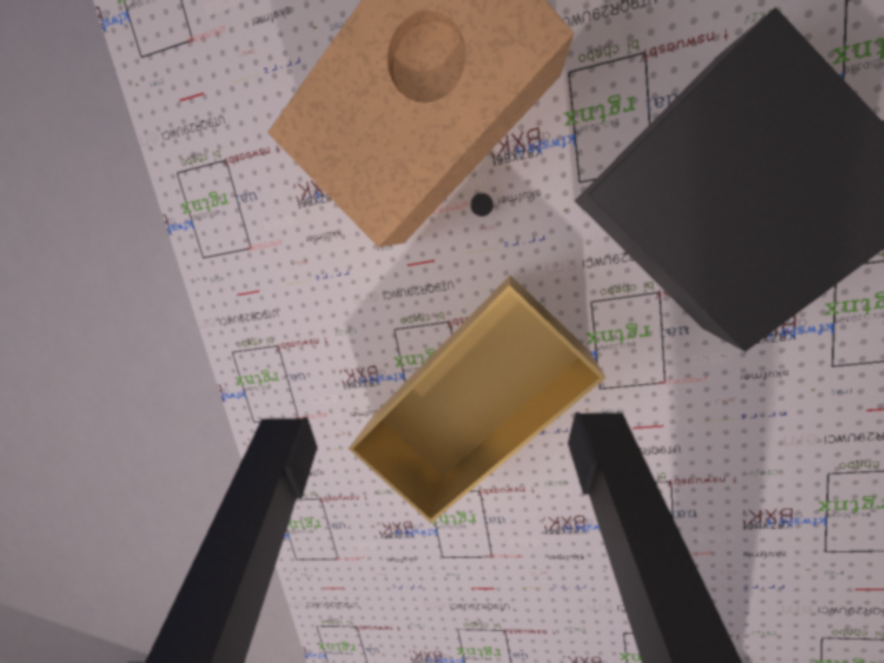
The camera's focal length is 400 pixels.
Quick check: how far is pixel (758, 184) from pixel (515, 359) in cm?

Roughly 21cm.

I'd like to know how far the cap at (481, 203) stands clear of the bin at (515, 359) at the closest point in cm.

Roughly 5cm.

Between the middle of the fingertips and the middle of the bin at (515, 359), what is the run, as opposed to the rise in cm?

Roughly 8cm.

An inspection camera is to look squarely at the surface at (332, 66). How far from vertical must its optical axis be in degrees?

Roughly 0 degrees.

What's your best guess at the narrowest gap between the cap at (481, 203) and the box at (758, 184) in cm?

Roughly 7cm.

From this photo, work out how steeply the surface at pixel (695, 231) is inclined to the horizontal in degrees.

Roughly 0 degrees.

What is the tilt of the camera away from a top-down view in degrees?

Roughly 18 degrees.

